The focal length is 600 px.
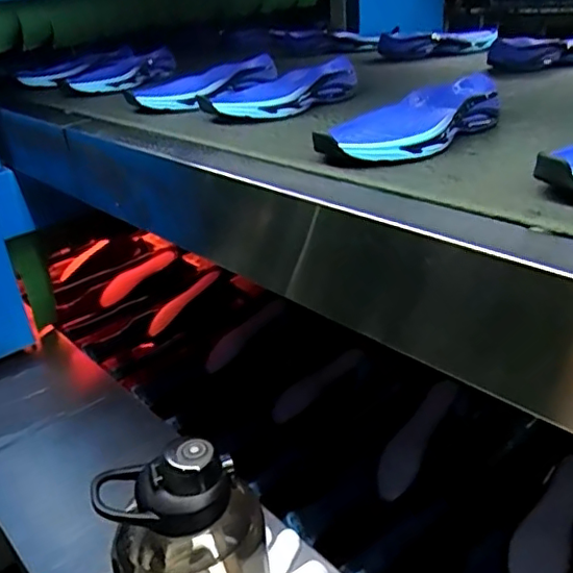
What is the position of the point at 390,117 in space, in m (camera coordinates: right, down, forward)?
(0.097, -0.158, 0.563)

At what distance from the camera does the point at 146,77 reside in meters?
0.999

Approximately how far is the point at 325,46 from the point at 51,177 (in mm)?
633

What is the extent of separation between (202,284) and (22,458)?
1.710ft

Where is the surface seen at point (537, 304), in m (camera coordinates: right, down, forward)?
(0.349, 0.025, 0.838)

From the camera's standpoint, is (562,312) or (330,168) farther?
(562,312)

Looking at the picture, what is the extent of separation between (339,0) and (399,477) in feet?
3.685

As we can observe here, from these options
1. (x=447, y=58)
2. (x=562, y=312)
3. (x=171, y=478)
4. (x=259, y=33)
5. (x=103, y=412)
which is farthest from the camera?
(x=259, y=33)

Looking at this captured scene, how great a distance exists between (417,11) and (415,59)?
501 millimetres

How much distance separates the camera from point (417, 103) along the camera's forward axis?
0.601m

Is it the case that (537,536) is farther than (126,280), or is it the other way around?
(126,280)

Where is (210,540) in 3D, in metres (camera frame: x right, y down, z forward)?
(-0.068, 0.227, 0.539)

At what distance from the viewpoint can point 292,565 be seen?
0.638 m

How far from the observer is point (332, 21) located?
1.454 metres

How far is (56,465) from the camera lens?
84.0 centimetres

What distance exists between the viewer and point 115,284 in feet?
4.480

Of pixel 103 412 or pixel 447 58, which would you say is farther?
pixel 447 58

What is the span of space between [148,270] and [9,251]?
389mm

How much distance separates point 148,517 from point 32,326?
78.8 centimetres

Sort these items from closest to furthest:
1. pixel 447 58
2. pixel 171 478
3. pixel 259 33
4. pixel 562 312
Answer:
pixel 171 478
pixel 562 312
pixel 447 58
pixel 259 33

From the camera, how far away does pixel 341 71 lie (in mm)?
766

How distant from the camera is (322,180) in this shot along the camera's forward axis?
1.591 feet

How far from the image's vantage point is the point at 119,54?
3.549ft
